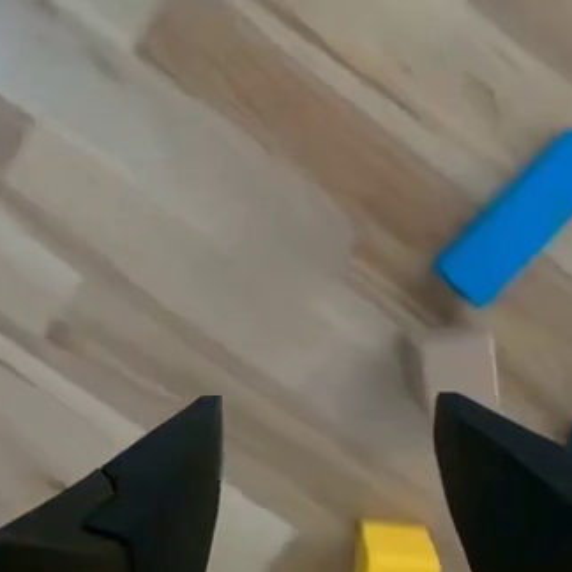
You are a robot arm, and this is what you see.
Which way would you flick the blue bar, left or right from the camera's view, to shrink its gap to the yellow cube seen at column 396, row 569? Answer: left
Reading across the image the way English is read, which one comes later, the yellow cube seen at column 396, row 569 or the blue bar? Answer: the blue bar
